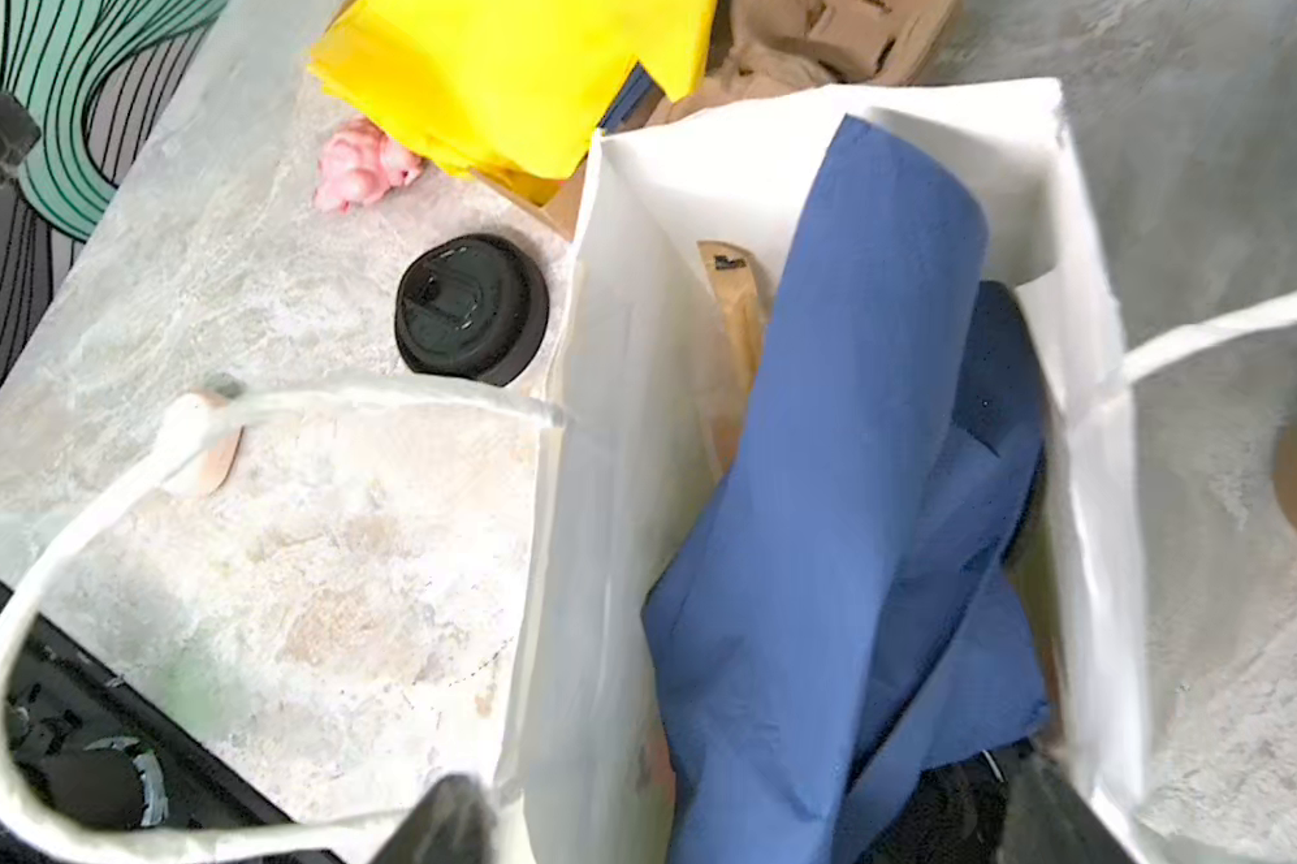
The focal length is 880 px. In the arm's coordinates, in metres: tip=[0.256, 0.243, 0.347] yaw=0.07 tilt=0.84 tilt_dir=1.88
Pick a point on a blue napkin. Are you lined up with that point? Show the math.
Blue napkin: pixel (841, 646)
Where the gripper would land if lowered straight down: (858, 735)
Offset right in the picture ~ -0.003 m
Offset up in the picture ~ 0.017 m
Picture right, in the arm's axes = (cos(yaw), sin(yaw)) = (cos(0.07), sin(0.07)) = (0.998, 0.070)
Picture up, in the arm's axes = (-sin(yaw), cos(yaw)) = (-0.070, 0.998)
Move = offset right * picture right + offset up * picture up = -0.003 * (0.998, 0.070) + 0.017 * (-0.070, 0.998) = (-0.004, 0.017) m
Goal = tip + move = (0.256, 0.243) + (-0.004, 0.017) = (0.252, 0.260) m
Distance to move = sqrt((-0.004)**2 + 0.017**2) = 0.017 m
Lined up (within 0.02 m)? 0.017 < 0.02, so yes
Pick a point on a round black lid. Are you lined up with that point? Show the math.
Round black lid: pixel (467, 298)
Where the gripper would land if lowered straight down: (858, 735)
Offset right in the picture ~ -0.237 m
Offset up in the picture ~ 0.194 m
Picture right, in the arm's axes = (cos(yaw), sin(yaw)) = (cos(0.07), sin(0.07)) = (0.998, 0.070)
Picture up, in the arm's axes = (-sin(yaw), cos(yaw)) = (-0.070, 0.998)
Move = offset right * picture right + offset up * picture up = -0.237 * (0.998, 0.070) + 0.194 * (-0.070, 0.998) = (-0.250, 0.177) m
Goal = tip + move = (0.256, 0.243) + (-0.250, 0.177) = (0.006, 0.420) m
Distance to move = sqrt((-0.250)**2 + 0.177**2) = 0.306 m
Lined up (within 0.02 m)? 0.306 >= 0.02, so no
